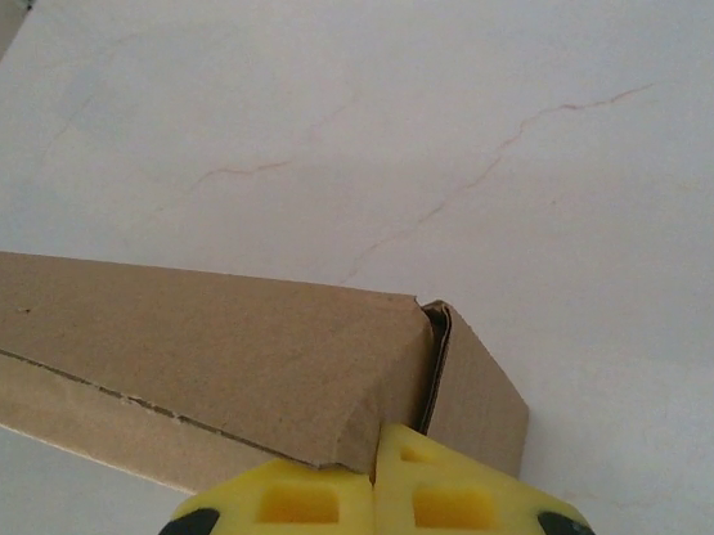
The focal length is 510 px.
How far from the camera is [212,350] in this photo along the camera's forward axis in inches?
4.04

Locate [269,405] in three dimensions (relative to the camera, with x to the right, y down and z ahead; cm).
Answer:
(-1.4, 2.3, 8.4)

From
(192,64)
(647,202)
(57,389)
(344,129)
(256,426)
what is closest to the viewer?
(256,426)

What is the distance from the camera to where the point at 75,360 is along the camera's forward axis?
0.347 ft

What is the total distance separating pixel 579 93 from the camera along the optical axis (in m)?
0.292

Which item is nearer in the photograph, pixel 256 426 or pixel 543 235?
pixel 256 426

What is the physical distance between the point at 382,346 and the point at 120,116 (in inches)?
18.14

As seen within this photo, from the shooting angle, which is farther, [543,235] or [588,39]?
[588,39]

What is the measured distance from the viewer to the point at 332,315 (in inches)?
4.37

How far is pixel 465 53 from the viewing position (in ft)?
1.107

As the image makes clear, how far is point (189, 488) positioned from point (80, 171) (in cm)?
44.2

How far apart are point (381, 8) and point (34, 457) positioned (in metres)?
0.412

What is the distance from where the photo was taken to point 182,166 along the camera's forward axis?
409mm

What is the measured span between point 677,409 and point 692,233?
0.086m

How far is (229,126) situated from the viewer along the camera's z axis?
1.325ft

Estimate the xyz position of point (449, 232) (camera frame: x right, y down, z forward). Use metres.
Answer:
(0.054, -0.020, 0.292)

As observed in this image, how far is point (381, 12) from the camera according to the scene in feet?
1.263

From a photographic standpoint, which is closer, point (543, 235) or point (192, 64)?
point (543, 235)

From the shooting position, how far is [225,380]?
0.303ft

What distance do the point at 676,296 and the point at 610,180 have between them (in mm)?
70

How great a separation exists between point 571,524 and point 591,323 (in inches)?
7.97

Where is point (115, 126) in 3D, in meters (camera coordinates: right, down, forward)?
(-0.222, -0.129, 0.468)

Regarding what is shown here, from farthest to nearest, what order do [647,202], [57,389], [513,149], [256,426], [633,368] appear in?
[513,149], [647,202], [633,368], [57,389], [256,426]
